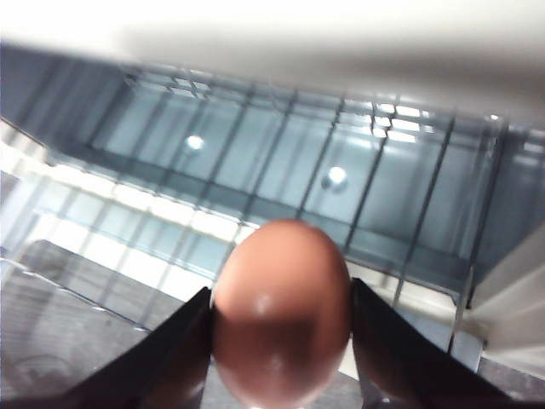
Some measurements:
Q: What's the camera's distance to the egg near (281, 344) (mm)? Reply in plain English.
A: The egg near (281, 344) has a depth from the camera of 98 millimeters.
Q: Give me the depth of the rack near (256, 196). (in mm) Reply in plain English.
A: The rack near (256, 196) has a depth from the camera of 230 millimeters.
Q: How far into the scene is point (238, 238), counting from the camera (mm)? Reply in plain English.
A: In this image, the depth of point (238, 238) is roughly 200 millimeters.
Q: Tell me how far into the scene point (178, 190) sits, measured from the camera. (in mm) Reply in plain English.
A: From the viewpoint of this photo, point (178, 190) is 226 millimeters away.
